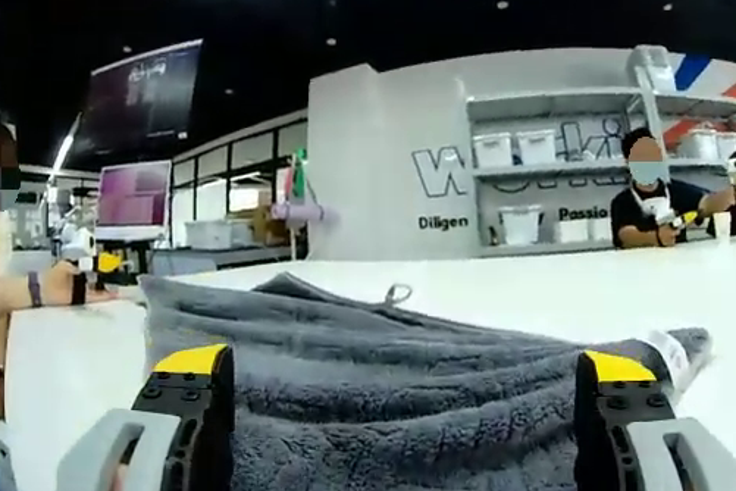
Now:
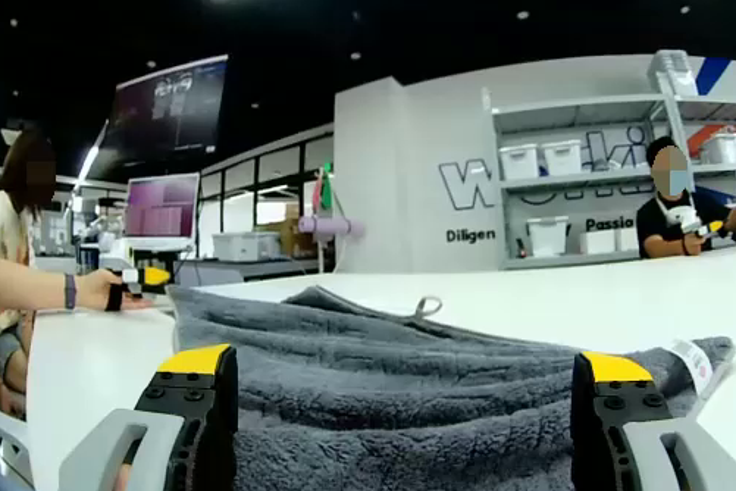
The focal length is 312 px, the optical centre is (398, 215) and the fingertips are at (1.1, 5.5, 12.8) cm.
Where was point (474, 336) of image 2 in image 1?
[445, 324]
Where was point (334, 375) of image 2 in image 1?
[302, 365]
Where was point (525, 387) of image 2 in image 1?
[495, 377]
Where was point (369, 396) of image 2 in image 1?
[336, 386]
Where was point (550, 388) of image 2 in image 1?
[521, 378]
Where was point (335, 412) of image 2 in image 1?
[303, 403]
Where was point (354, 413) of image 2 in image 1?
[322, 404]
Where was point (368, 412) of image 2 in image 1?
[335, 402]
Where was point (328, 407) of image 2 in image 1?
[295, 398]
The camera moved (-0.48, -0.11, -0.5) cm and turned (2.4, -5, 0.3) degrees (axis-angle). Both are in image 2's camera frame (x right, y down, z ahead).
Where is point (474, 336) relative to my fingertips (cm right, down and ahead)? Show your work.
Match in image 1: (445, 324)
Lens distortion: small
Without the rotation = (445, 324) rotated by (-2.4, 5, -0.3) degrees = (475, 341)
Disparity in y = 341 - 336 = 5 px, too small to triangulate
Estimated depth ≈ 31.5 cm
Right of the camera ≈ 8.3 cm
Down from the camera ≈ 13.3 cm
From the fingertips = (right, down, depth) - fingertips = (8.3, 13.3, 31.5) - (1.1, 5.5, 12.8) = (7.2, 7.8, 18.7) cm
Is that point where the fingertips would close? no
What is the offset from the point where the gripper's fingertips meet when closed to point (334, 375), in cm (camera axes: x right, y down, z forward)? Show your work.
Match in image 1: (302, 365)
Lens distortion: too large to triangulate
Estimated depth ≈ 23.6 cm
Right of the camera ≈ -5.5 cm
Down from the camera ≈ 13.6 cm
From the fingertips = (right, down, depth) - fingertips = (-5.5, 13.6, 23.6) - (1.1, 5.5, 12.8) = (-6.6, 8.1, 10.8) cm
Is that point where the fingertips would close? no
